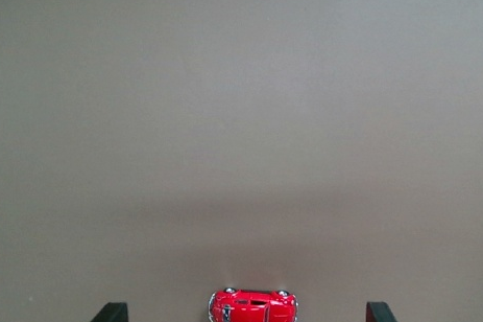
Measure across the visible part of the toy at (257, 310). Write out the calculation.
Actual size ≈ 11.2 cm
Edge pixels: (208, 307), (296, 313)
Size in pixels = √((296 − 208)² + (313 − 307)²) = 88 px
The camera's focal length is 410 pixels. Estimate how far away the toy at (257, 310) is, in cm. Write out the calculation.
Depth = focal length × actual size / size in pixels = 410 × 11.2 / 88 = 52.2 cm
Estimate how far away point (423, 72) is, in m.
0.519
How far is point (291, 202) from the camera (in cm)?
52.4
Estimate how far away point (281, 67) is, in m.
0.509
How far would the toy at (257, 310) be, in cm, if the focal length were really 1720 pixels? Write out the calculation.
Depth = focal length × actual size / size in pixels = 1720 × 11.2 / 88 = 218.9 cm
